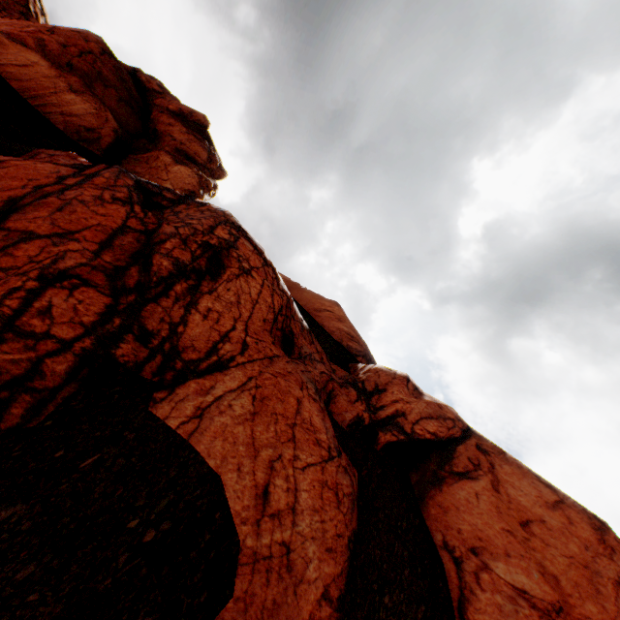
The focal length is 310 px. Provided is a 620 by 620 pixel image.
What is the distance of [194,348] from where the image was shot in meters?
4.35

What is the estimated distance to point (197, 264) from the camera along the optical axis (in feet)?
15.6

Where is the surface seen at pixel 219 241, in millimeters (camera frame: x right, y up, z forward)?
(-1526, 1151, 5223)

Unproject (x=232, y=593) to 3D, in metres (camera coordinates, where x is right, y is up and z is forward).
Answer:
(-0.69, -2.55, 2.79)

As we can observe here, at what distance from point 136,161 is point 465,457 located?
18.6 meters

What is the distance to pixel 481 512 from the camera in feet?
16.4

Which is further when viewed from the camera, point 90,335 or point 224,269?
point 224,269

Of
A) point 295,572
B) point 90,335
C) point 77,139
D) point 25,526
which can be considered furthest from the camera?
point 77,139

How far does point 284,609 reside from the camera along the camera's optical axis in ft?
9.28

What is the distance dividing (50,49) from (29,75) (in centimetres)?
238

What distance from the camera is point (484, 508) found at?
5.08m

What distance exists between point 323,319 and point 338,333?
2.13 ft

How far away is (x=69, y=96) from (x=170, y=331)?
54.7ft

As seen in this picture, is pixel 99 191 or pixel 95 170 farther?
pixel 95 170

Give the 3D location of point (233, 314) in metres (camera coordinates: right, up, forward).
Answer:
(-1.21, -0.07, 4.93)

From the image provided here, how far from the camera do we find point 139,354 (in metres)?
3.80

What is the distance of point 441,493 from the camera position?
524 centimetres

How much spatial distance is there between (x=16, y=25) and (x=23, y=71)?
3.77 meters

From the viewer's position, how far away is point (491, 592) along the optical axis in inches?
163

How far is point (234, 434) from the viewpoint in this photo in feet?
12.7

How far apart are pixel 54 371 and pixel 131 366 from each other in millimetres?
753

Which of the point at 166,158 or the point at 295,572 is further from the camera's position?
the point at 166,158

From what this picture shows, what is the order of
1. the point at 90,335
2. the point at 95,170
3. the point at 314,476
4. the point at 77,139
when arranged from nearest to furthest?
the point at 90,335
the point at 314,476
the point at 95,170
the point at 77,139
